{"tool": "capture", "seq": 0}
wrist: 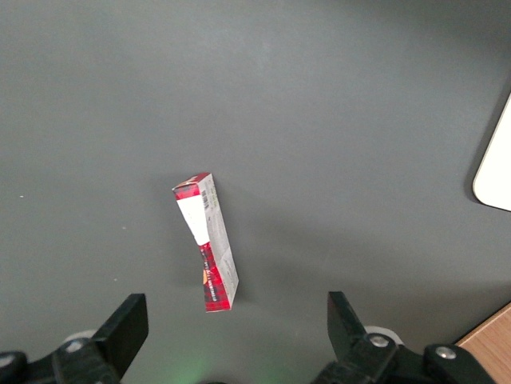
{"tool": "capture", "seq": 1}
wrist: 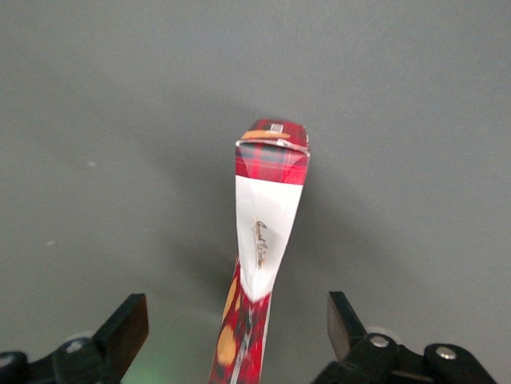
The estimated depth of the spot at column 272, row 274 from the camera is 19 cm.
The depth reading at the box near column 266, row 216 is 17 cm.
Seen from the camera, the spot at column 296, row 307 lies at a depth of 32 cm.
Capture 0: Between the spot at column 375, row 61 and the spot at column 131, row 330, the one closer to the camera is the spot at column 131, row 330.
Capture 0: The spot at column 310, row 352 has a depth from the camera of 61 cm.
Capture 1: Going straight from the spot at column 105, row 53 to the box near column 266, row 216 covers 21 cm.
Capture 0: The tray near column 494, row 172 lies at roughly 50 cm from the camera.
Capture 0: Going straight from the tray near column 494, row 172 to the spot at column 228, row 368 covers 61 cm.
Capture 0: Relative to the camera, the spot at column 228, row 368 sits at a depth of 64 cm.
